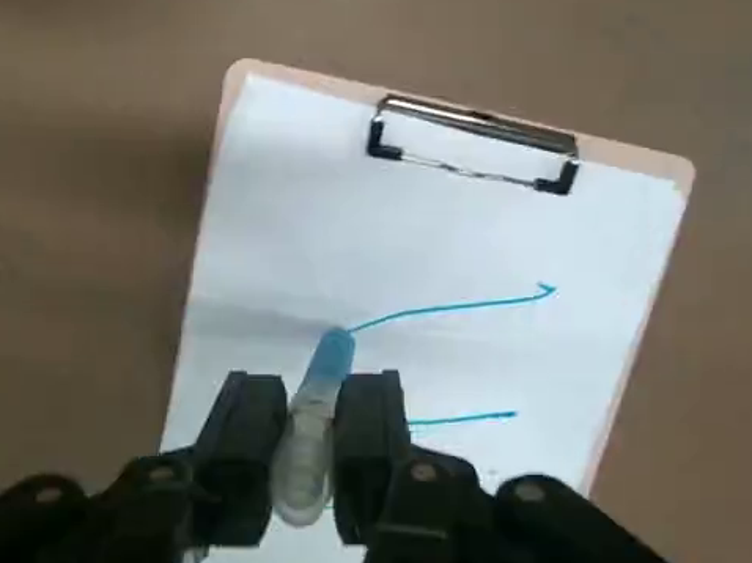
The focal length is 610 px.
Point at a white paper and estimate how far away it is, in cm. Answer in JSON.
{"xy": [324, 236], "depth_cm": 26.8}
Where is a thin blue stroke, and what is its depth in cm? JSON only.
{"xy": [545, 290], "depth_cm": 28.8}
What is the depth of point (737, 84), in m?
0.285
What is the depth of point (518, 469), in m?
0.310
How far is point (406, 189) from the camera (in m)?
0.268
